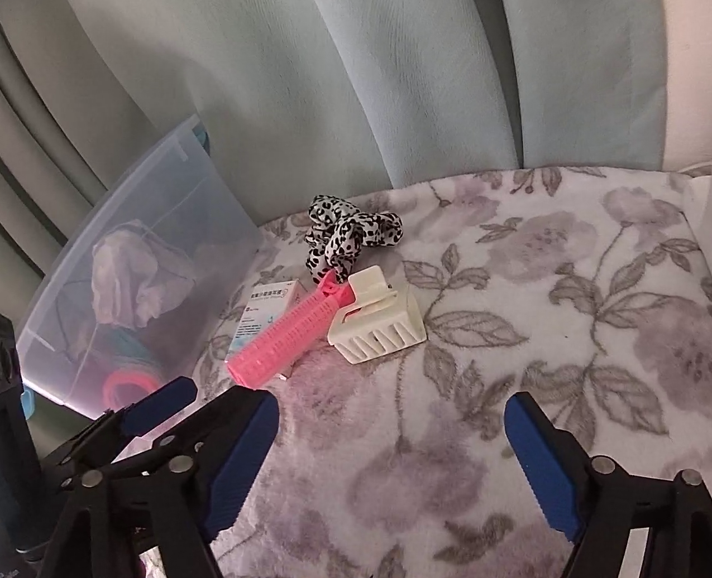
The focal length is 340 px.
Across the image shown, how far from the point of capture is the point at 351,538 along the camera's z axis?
0.14 m

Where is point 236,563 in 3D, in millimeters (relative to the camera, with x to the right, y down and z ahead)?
(-80, 169, 154)

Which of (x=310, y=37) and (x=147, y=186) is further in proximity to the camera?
(x=147, y=186)

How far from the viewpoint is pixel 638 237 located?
166 millimetres

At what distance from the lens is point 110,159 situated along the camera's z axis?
0.35 m

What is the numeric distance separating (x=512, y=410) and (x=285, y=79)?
0.911 ft

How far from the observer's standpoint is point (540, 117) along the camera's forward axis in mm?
196

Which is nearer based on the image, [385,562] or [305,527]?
[385,562]

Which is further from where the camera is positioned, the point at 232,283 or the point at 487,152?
the point at 232,283

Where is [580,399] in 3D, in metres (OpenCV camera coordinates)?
(0.107, 0.053, 0.133)

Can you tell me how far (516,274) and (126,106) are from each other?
46.2 cm

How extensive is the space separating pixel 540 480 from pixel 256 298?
0.24 m

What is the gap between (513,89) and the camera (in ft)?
0.61

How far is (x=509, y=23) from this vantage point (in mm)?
146

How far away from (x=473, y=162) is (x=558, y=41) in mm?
121

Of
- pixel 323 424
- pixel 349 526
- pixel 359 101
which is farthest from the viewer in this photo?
pixel 359 101

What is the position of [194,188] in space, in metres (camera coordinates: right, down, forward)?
(-0.158, -0.097, 0.298)

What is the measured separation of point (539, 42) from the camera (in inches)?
5.82

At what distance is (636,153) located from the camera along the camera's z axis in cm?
19.1

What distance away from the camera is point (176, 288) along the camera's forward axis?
11.51 inches

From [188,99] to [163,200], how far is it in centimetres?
10.9

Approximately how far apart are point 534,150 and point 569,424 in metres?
0.20

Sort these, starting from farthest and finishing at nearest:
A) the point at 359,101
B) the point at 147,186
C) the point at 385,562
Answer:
1. the point at 147,186
2. the point at 359,101
3. the point at 385,562
